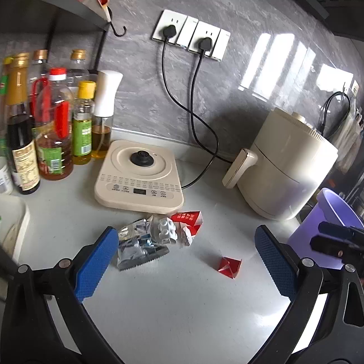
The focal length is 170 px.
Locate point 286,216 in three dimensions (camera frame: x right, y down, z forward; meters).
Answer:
(0.280, 0.094, 0.398)

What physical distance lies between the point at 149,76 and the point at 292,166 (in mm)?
387

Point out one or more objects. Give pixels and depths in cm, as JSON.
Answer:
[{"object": "grey counter", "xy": [172, 302], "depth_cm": 19.4}, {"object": "crumpled foil wrapper", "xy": [138, 243], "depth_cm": 20.9}, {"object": "cream hob", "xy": [139, 179], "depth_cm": 33.5}, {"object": "air fryer", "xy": [284, 173], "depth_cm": 33.2}]

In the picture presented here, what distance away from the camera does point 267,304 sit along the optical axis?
0.706ft

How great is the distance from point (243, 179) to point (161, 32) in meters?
0.43

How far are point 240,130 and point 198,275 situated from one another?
41.6cm

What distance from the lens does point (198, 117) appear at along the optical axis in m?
0.41

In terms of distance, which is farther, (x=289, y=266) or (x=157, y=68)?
(x=157, y=68)

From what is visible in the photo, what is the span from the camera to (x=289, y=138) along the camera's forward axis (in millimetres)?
311

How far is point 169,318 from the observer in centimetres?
17.3

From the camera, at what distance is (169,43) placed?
30.0cm

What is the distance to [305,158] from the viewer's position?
296 millimetres

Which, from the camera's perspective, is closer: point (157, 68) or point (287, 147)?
point (287, 147)

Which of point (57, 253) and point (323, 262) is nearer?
point (57, 253)

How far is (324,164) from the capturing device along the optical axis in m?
0.30

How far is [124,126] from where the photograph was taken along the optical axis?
0.43 m

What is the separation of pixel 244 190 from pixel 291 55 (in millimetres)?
444

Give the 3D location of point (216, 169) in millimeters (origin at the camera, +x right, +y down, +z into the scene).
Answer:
(107, -40, 527)
